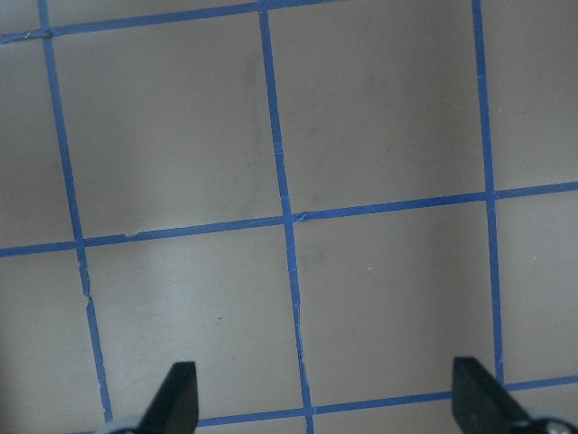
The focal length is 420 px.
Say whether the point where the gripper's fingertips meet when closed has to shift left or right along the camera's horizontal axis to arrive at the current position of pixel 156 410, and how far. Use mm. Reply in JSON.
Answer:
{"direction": "left", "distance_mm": 49}

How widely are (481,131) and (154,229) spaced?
1.279 ft

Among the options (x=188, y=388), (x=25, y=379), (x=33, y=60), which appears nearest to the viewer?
(x=188, y=388)

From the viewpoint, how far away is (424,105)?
47.2cm

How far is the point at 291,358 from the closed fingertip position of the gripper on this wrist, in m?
0.36

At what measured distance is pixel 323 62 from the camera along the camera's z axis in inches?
18.38

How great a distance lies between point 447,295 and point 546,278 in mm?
119

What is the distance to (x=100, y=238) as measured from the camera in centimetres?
48.4

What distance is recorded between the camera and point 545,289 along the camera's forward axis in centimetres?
49.4

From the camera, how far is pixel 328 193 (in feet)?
1.58

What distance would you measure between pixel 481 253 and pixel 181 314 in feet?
1.18

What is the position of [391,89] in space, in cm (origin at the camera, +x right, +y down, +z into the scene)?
(11.4, -14.4, 47.0)

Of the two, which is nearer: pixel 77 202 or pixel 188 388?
pixel 188 388

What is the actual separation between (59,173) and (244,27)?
0.27 meters

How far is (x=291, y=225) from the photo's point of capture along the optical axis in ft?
1.59

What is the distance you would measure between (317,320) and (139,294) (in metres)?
0.21

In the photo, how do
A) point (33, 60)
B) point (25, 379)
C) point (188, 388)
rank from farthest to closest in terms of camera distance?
point (25, 379) → point (33, 60) → point (188, 388)

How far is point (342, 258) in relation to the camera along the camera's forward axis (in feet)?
1.60

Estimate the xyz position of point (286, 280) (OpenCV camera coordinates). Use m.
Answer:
(-0.004, 0.073, 0.491)

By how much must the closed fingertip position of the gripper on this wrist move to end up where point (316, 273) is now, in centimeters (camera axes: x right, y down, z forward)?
(1.9, 0.7, 33.0)

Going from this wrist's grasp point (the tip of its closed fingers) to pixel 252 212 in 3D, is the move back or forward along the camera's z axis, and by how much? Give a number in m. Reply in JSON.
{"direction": "forward", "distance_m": 0.323}

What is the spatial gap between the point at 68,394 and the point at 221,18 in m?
0.47

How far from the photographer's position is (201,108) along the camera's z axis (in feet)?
1.54

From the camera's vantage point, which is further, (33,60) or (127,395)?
(127,395)

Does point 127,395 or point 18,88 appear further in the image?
point 127,395

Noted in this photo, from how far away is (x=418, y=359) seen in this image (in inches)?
19.76

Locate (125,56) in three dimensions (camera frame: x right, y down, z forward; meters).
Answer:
(-0.182, -0.179, 0.464)
